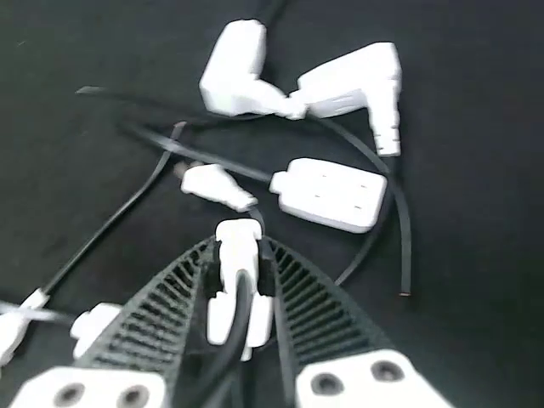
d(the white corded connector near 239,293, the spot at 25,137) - 9 inches
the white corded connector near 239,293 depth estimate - 5 inches
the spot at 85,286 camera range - 9 inches
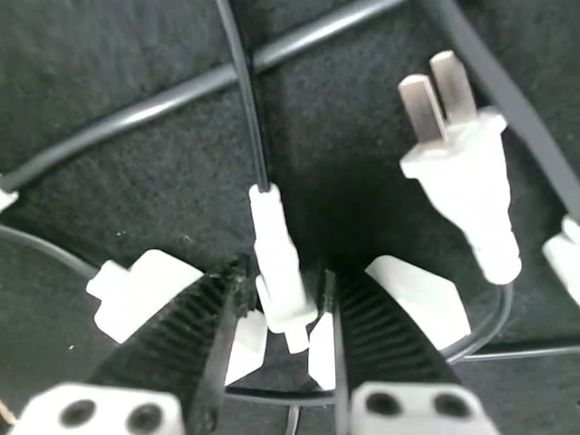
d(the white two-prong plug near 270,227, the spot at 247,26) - 2 inches
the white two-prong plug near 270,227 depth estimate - 4 inches
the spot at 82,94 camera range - 4 inches
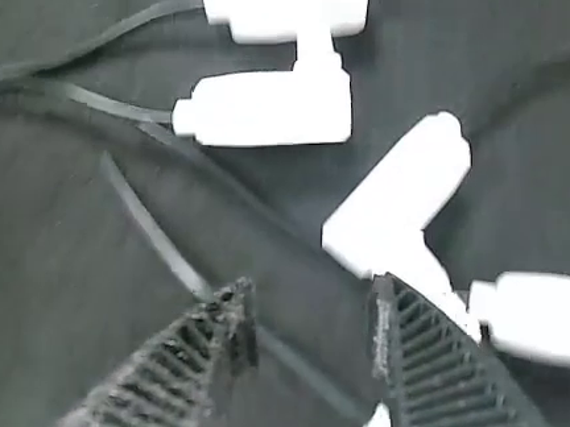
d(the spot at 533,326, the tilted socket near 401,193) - 2 inches
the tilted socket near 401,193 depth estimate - 7 inches
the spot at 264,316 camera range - 8 inches
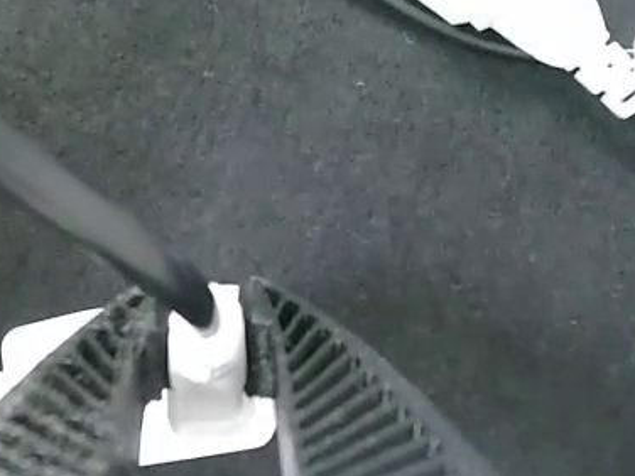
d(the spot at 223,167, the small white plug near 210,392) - 2 inches
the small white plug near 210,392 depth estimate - 5 inches
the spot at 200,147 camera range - 6 inches
